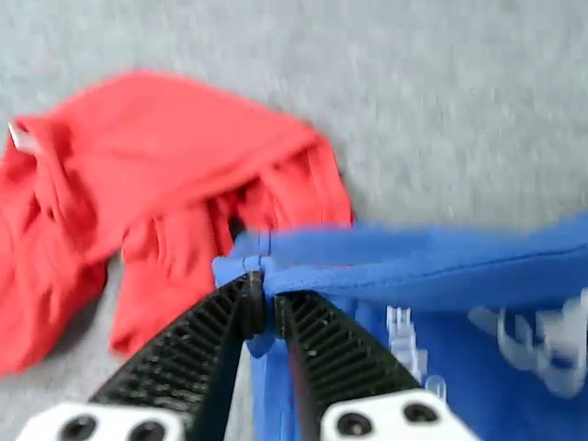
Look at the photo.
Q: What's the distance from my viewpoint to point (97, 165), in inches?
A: Along the camera's viewing axis, point (97, 165) is 11.2 inches out.
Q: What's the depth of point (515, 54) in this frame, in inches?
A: The distance between the lens and point (515, 54) is 10.7 inches.
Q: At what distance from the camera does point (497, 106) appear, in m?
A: In camera coordinates, point (497, 106) has a depth of 0.264 meters.
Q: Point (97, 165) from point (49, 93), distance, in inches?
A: The distance from point (97, 165) to point (49, 93) is 4.2 inches.
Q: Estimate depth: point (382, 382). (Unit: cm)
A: Point (382, 382) is at a depth of 8.3 centimeters.
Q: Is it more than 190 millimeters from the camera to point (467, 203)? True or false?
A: True
